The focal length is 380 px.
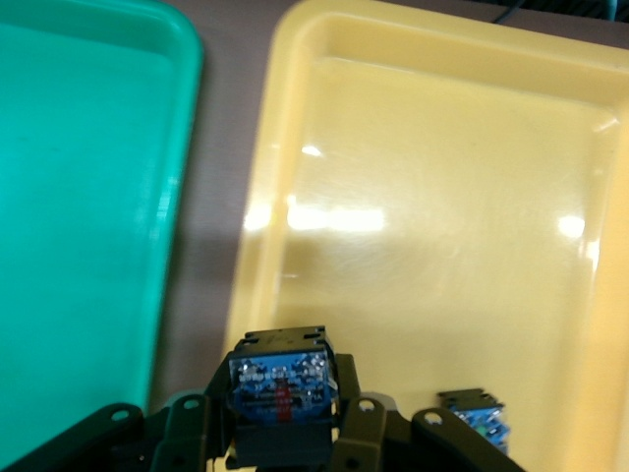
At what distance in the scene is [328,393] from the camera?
0.124 metres

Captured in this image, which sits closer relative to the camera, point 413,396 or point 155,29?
point 155,29

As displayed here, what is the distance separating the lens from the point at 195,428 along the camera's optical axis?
0.104m

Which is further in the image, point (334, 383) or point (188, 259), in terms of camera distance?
point (188, 259)

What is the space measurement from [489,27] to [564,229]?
0.144 m

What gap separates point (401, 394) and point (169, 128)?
0.228 metres

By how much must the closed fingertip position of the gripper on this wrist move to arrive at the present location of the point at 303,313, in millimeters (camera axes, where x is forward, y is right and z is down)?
(85, 2, -11)

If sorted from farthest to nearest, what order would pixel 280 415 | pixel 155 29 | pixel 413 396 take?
pixel 413 396 → pixel 155 29 → pixel 280 415

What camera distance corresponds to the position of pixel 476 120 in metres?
0.257

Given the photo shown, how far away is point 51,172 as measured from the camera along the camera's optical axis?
0.236 metres

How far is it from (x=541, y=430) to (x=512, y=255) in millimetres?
124

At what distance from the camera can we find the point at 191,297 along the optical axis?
0.243 meters

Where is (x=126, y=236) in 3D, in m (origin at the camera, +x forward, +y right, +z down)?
(0.239, -0.121, -0.001)

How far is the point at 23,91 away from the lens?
235 mm

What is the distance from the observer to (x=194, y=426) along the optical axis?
10.5 cm

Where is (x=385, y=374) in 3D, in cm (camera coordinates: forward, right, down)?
(25.3, 4.6, 9.1)

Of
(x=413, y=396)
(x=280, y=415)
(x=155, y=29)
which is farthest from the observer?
(x=413, y=396)

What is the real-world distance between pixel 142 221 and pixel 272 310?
0.100m

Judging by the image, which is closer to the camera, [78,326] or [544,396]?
[78,326]

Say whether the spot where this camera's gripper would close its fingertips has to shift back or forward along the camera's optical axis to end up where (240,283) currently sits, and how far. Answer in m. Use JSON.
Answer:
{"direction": "forward", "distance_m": 0.060}

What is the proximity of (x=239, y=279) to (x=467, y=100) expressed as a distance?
7.54 inches

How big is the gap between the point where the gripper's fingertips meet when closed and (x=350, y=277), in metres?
0.099

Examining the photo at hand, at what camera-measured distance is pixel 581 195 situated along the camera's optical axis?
0.866 ft

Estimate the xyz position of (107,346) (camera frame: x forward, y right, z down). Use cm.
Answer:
(23.9, -13.3, 6.9)

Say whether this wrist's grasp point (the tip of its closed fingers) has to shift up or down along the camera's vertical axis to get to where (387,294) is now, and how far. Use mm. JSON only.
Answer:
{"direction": "up", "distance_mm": 22}

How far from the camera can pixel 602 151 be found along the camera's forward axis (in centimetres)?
26.4

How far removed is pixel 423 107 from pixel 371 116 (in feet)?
0.117
